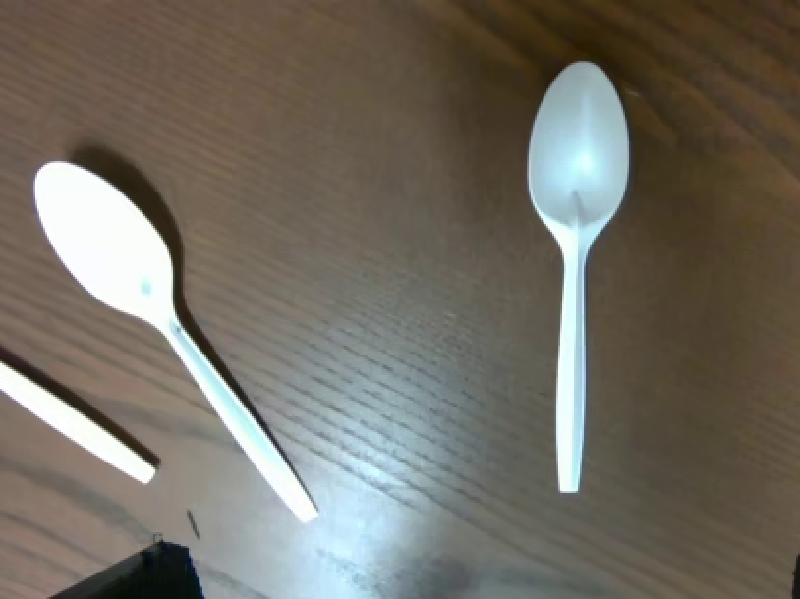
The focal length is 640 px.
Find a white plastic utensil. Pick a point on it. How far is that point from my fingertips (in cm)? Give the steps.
Where the fingertips would meet: pixel (481, 580), depth ≈ 9.5 cm
White plastic utensil: pixel (576, 154), depth ≈ 23.7 cm
Ahead = object depth - fingertip depth = 23.7 - 9.5 = 14.2 cm
Right of the fingertips ≈ 3.4 cm
Down from the fingertips ≈ -10.8 cm
Total distance = √(ahead² + right² + down²) = √(14.2² + 3.4² + (-10.8)²) = 18.2 cm
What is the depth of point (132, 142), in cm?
24.5
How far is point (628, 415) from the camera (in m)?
0.268
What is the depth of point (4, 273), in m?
0.254
